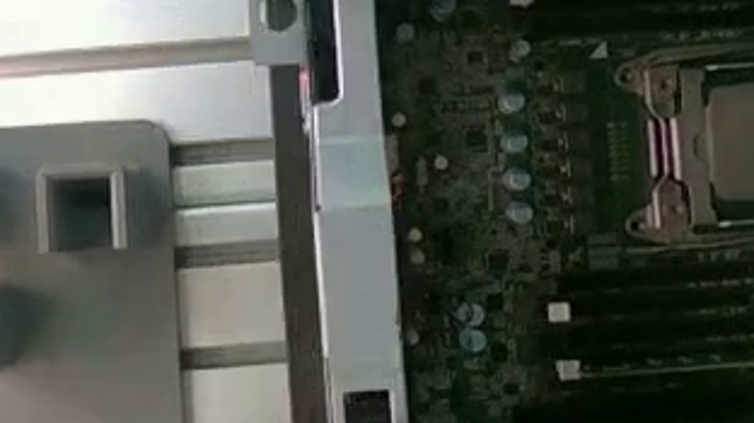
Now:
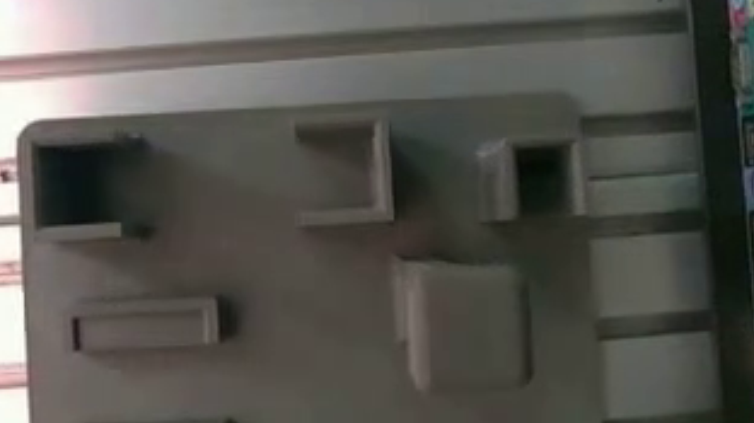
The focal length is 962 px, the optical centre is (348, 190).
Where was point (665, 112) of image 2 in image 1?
[259, 139]
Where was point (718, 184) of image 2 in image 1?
[292, 214]
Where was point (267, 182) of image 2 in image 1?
out of view
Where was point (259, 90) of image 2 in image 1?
out of view
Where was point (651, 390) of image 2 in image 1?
[240, 421]
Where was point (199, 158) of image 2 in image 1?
out of view
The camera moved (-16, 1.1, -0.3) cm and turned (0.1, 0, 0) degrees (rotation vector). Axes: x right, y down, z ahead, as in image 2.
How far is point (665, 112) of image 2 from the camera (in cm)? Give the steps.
In image 1: (259, 139)
Lens distortion: small
Corrected for the turn = (259, 139) rotated by (-0.1, 0, 0) degrees = (259, 141)
Shift in x = 259 - 665 = -406 px
Pixels from centre = 259 - 348 = -89 px
Depth = (focal length · move right - pixels from centre · move ahead) / shift = (962 · (-16) - (-89) · (-0.3)) / (-406) = (-15392 - 26.7) / (-406) = -15418.7 / (-406) = 38.0 cm
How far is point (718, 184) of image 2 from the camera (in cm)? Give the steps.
In image 1: (292, 214)
Lens distortion: small
Corrected for the turn = (292, 214) rotated by (-0.1, 0, 0) degrees = (292, 216)
Shift in x = 292 - 718 = -426 px
Pixels from centre = 292 - 348 = -56 px
Depth = (focal length · move right - pixels from centre · move ahead) / shift = (962 · (-16) - (-56) · (-0.3)) / (-426) = (-15392 - 16.8) / (-426) = -15408.8 / (-426) = 36.2 cm
